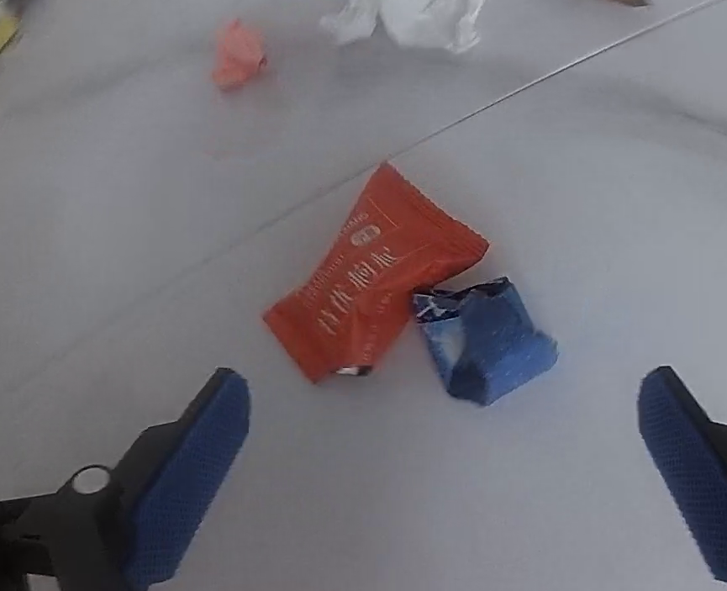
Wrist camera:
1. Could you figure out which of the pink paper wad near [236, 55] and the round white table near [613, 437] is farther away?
pink paper wad
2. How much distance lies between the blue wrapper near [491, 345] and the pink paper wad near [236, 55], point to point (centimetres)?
22.4
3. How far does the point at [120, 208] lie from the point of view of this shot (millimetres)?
266
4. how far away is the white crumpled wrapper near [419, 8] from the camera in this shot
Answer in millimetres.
248
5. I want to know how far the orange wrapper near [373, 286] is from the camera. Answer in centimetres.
17.1
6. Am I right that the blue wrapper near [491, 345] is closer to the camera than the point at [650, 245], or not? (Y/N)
Y
